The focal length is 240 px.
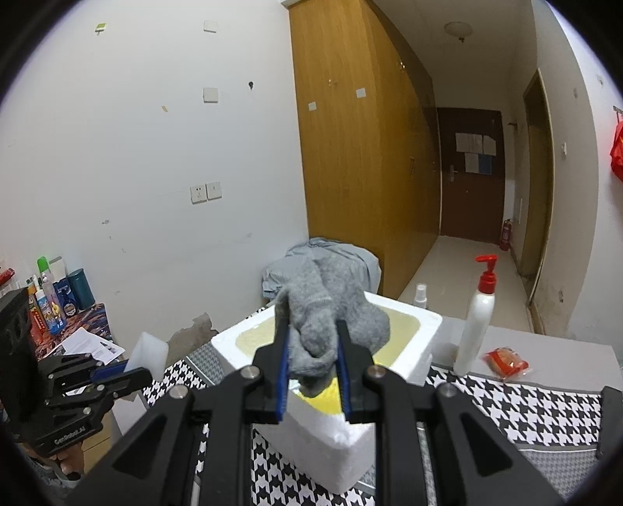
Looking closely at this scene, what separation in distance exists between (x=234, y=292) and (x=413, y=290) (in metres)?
1.519

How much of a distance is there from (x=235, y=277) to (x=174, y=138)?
81.5 centimetres

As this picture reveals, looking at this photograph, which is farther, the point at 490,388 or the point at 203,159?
the point at 203,159

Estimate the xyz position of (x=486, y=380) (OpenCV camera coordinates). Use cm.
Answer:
(28.8, 19.0, 28.0)

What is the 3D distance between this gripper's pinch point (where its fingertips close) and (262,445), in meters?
0.243

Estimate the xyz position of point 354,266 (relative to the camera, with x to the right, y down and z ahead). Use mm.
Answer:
(239, 11, 1342)

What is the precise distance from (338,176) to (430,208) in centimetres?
175.6

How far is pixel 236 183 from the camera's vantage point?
118.7cm

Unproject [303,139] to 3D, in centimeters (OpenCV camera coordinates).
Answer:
(-5.8, -86.1, 148.2)

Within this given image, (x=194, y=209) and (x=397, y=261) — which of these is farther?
(x=397, y=261)

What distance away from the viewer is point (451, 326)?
0.427m

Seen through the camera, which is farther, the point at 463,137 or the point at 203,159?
the point at 463,137

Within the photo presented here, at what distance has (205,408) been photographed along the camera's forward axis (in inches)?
2.42

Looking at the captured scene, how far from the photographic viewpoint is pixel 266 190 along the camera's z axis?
53.45 inches

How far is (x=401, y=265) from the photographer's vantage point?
1823mm

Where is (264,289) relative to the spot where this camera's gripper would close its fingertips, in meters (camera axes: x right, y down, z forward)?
(-0.273, 0.104, 1.233)

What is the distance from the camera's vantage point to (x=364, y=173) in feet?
4.341

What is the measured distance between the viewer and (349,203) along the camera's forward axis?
57.66 inches

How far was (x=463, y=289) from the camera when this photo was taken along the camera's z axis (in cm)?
190.1

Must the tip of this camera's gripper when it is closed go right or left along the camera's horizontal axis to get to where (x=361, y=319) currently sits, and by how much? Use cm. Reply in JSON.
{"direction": "right", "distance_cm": 2.7}

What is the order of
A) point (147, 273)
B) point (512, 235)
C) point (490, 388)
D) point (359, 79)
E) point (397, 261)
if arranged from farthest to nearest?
point (512, 235)
point (397, 261)
point (359, 79)
point (147, 273)
point (490, 388)

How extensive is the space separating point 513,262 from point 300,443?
3335 mm

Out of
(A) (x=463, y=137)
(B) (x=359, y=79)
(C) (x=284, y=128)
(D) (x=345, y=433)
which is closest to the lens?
(D) (x=345, y=433)

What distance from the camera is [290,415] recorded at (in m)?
0.137

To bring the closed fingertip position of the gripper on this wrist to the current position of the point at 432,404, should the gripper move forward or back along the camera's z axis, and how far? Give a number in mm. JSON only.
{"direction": "back", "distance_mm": 67}

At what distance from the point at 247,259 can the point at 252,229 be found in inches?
6.91

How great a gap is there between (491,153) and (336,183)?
2.848 metres
